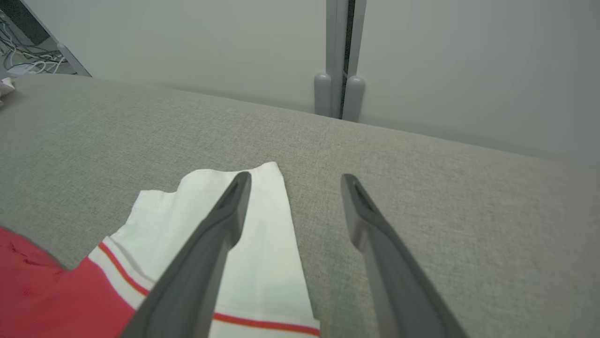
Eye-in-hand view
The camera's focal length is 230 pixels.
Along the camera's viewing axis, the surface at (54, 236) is 17.6 centimeters out.
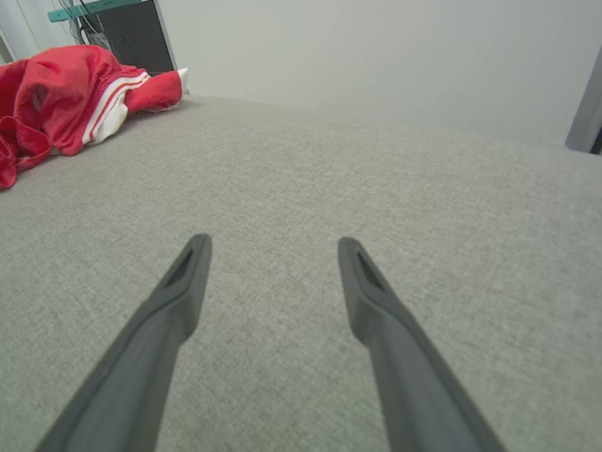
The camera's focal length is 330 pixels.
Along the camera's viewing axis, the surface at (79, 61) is 32.1 centimeters out.
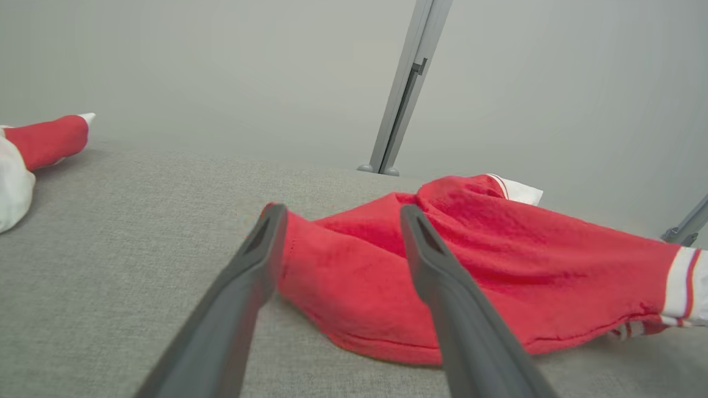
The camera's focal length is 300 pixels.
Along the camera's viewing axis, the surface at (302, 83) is 61.6 centimeters out.
